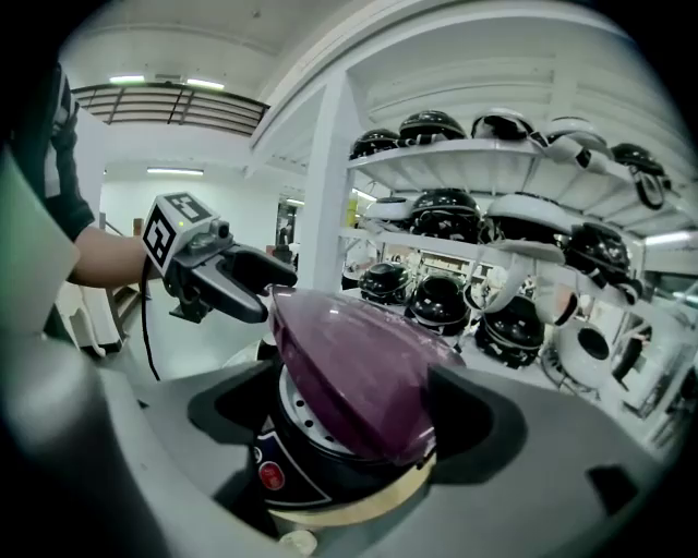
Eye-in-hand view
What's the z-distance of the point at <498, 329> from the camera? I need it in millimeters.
522
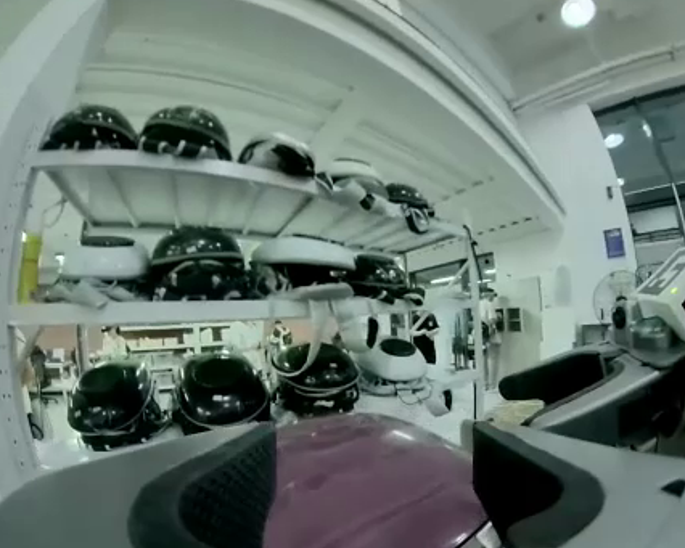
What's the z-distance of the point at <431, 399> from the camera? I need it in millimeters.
927
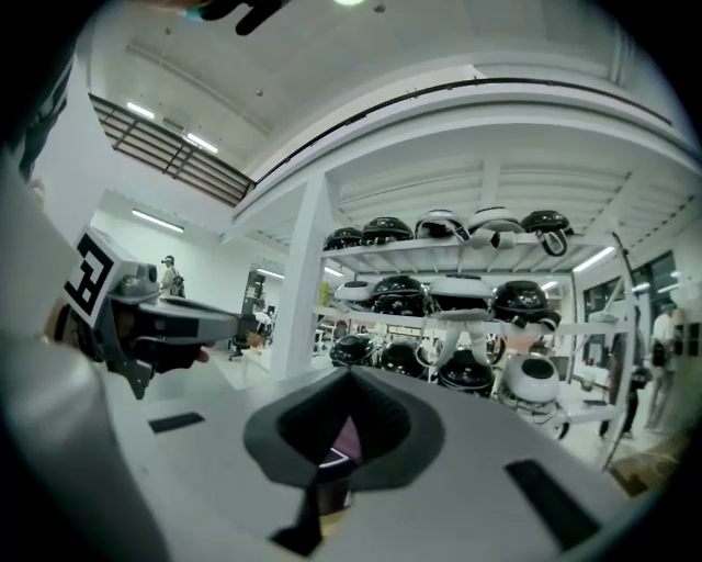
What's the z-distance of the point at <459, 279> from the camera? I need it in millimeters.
685
